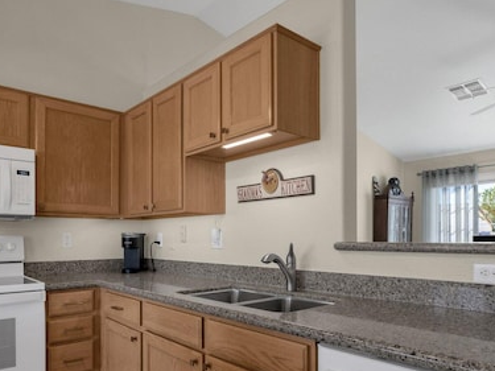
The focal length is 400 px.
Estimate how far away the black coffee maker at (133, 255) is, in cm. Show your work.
Opposite edges: (133, 232), (134, 273)
Physical span ≈ 31.2 cm
Span in the image = √((134 − 133)² + (273 − 232)²) = 41 px
Depth = focal length × physical span ÷ span in the image = 400 × 31.2 ÷ 41 = 304.4 cm
